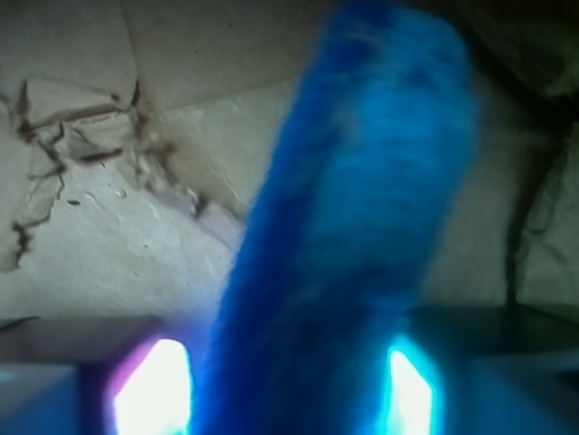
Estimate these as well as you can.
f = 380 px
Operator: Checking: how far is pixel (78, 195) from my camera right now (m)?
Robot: 0.066
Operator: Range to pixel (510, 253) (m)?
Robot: 0.069
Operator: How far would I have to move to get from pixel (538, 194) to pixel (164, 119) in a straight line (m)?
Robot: 0.070
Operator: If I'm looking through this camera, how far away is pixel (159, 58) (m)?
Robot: 0.070
